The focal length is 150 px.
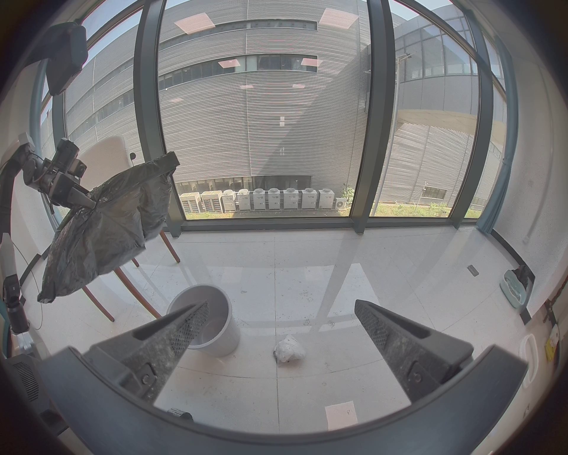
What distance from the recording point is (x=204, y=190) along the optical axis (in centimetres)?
106.9

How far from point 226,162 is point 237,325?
97.2 cm

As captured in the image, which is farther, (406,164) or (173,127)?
(406,164)

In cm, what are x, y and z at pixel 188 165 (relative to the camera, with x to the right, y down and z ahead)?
(-68.3, -45.0, 95.6)

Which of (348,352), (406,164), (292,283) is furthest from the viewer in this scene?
(406,164)

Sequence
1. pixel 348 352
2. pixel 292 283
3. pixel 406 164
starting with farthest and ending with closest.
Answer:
pixel 406 164, pixel 292 283, pixel 348 352

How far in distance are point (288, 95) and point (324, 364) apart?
136.5 cm

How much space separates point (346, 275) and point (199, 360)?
835 mm

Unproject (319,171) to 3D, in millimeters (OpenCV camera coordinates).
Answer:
(259, -396, 1041)

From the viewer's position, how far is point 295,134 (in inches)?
35.36

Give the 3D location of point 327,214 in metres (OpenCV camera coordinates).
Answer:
(0.361, -0.114, 1.231)

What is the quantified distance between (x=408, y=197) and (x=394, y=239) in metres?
0.45

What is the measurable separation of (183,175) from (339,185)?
1176mm

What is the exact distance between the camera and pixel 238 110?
0.79 metres

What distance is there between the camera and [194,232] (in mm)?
1146

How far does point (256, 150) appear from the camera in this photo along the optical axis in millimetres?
943

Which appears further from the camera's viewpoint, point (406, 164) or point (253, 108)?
point (406, 164)

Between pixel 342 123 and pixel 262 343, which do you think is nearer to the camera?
pixel 262 343

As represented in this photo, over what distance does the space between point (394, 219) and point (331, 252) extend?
2.525 feet

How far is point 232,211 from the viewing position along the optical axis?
1179 millimetres

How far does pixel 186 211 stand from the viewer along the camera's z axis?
115.8cm

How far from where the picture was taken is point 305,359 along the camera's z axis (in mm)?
483

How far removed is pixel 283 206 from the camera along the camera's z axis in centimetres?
117.5
